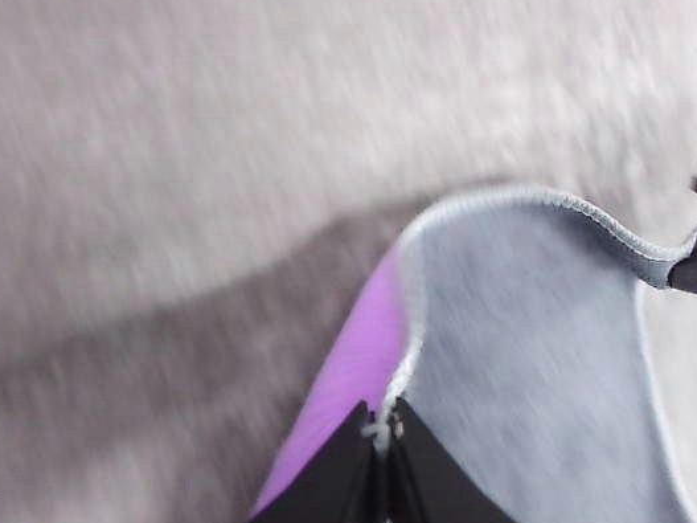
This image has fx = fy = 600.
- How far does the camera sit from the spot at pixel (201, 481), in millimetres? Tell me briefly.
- In this image, the depth of the spot at pixel (201, 481) is roughly 141 mm.
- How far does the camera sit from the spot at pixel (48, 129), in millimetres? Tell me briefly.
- In this image, the depth of the spot at pixel (48, 129) is roughly 127 mm.
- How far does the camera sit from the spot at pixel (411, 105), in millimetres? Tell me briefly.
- In this image, the depth of the spot at pixel (411, 105) is roughly 200 mm.
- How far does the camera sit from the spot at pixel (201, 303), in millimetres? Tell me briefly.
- In this image, the depth of the spot at pixel (201, 303) is roughly 145 mm.
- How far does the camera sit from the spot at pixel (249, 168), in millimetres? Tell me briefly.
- In this image, the depth of the spot at pixel (249, 168) is roughly 157 mm.
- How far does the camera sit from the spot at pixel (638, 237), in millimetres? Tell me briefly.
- In this image, the depth of the spot at pixel (638, 237) is roughly 304 mm.
